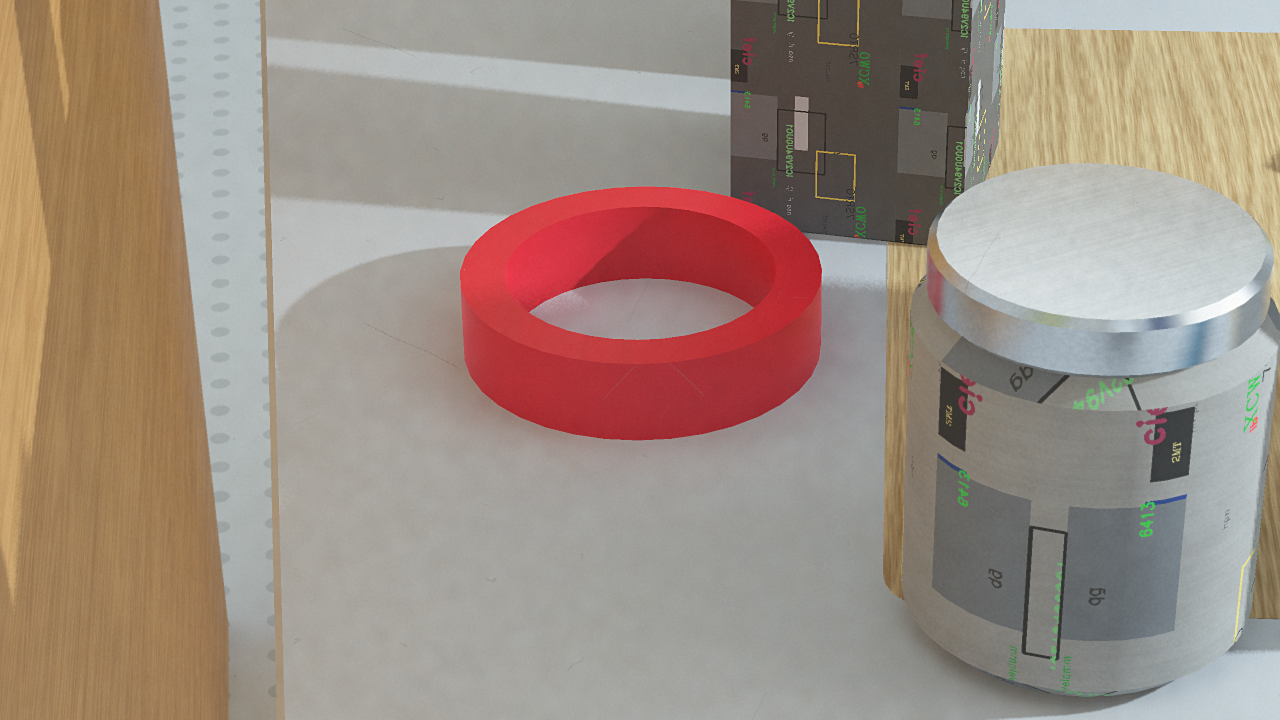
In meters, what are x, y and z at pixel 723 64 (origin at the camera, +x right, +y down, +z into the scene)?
(0.028, -0.100, 0.991)

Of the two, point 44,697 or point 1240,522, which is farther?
point 44,697

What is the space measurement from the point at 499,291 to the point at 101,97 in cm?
43.1

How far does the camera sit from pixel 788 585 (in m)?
0.732

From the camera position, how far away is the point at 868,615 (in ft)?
2.363

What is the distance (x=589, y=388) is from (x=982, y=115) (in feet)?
0.579

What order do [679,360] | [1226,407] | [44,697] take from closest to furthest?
[1226,407] → [679,360] → [44,697]

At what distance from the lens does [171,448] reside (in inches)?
57.14

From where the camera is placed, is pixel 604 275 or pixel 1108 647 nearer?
pixel 1108 647

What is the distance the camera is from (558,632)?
717 millimetres

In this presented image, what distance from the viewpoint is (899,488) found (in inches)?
30.23

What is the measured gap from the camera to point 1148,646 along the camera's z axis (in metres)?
0.677

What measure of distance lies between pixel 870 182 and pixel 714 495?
146 millimetres

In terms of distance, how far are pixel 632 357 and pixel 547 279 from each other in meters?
0.079

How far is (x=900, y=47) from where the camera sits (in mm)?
848

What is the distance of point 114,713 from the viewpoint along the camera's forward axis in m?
1.044

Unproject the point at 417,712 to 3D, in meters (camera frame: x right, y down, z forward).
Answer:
(-0.052, 0.083, 0.690)

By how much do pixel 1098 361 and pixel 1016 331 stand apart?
1.9cm

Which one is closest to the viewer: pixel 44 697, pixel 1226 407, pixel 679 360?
pixel 1226 407

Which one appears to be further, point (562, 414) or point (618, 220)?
point (618, 220)

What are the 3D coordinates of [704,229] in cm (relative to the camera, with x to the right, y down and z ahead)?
(1.9, -3.8, 85.2)

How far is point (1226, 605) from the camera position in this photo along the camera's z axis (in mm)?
686
